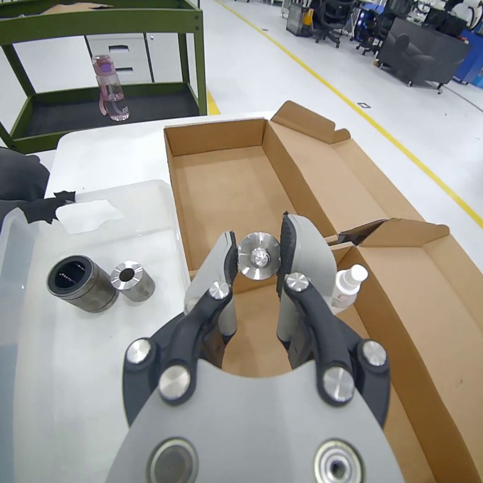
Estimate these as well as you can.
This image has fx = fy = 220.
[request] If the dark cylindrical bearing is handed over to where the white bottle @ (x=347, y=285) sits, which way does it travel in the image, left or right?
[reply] right
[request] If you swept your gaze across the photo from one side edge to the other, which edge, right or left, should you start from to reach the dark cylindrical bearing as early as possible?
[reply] left
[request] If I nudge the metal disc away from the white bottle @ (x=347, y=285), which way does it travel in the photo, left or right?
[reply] left
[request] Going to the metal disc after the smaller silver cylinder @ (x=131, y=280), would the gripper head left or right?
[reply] right
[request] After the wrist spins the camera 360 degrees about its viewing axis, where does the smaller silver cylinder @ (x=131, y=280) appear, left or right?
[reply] left
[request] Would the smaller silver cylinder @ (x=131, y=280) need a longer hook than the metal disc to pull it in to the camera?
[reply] yes
